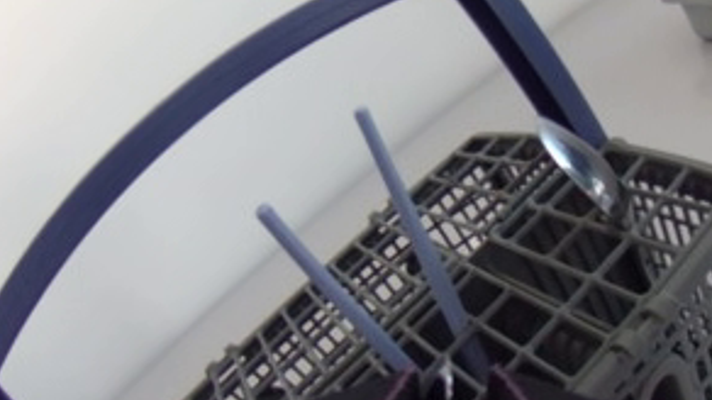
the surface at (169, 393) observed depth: 53 cm
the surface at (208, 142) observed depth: 61 cm
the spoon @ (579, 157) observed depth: 14 cm
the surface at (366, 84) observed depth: 65 cm
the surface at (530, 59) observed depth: 17 cm
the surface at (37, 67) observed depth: 53 cm
